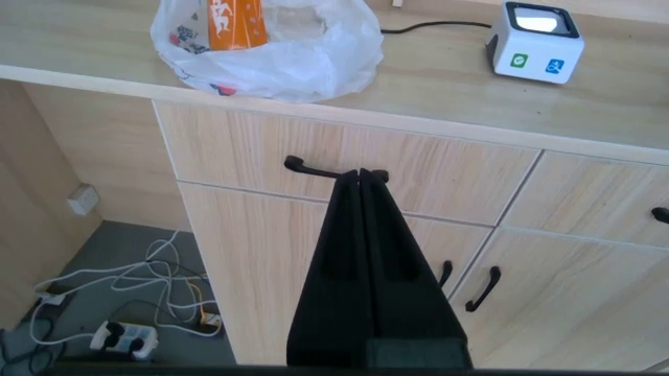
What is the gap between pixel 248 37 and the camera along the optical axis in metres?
0.37

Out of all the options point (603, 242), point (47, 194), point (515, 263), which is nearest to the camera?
point (603, 242)

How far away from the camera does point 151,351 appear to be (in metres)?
1.03

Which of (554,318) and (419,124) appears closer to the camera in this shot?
(419,124)

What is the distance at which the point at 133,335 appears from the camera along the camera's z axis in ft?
3.41

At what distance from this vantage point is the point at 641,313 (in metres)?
0.56

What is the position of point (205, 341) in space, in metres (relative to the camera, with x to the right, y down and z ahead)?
(-0.402, 0.460, 1.067)

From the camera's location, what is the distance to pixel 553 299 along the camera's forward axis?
0.55m

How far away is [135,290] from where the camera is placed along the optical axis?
1154 mm

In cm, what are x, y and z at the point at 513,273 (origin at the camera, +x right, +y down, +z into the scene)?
(26.9, 12.1, 51.7)

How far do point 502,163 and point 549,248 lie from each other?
0.567 feet

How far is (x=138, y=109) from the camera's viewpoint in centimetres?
96.2

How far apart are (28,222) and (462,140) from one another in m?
1.27

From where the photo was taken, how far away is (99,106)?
0.97 meters

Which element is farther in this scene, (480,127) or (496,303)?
(496,303)

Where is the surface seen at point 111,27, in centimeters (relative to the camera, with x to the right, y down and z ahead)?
(-31.2, -23.1, 47.9)

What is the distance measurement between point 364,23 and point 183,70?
0.22 m

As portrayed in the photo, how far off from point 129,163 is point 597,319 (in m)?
1.27

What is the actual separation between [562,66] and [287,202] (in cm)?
38.8

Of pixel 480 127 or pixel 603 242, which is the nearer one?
pixel 480 127

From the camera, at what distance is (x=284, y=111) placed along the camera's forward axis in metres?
0.37

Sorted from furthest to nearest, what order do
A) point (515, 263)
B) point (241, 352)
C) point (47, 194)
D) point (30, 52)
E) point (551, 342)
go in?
point (47, 194)
point (241, 352)
point (551, 342)
point (515, 263)
point (30, 52)

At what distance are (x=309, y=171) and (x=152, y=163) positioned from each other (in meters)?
0.89
